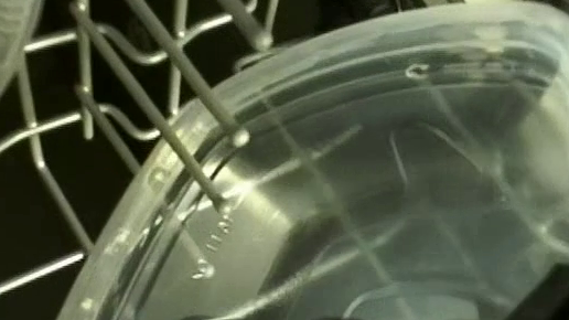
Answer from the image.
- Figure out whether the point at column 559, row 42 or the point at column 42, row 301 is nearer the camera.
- the point at column 559, row 42
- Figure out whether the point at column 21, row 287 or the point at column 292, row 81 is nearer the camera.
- the point at column 292, row 81
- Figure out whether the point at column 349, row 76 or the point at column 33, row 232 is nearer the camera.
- the point at column 349, row 76
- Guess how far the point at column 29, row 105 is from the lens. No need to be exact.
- 33cm
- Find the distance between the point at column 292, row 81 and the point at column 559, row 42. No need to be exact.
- 7cm
